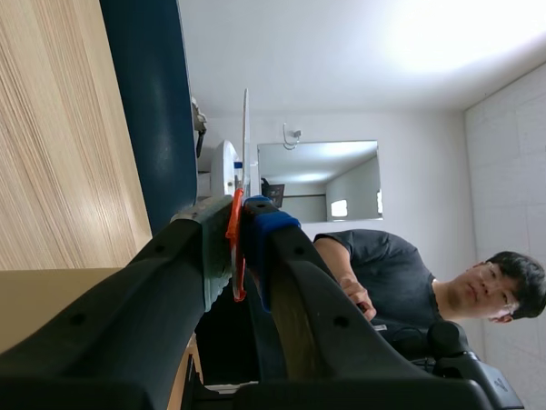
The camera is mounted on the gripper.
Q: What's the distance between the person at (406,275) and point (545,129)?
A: 5.6 feet.
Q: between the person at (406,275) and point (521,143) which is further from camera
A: Point (521,143).
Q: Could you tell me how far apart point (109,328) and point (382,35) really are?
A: 6.8 feet.
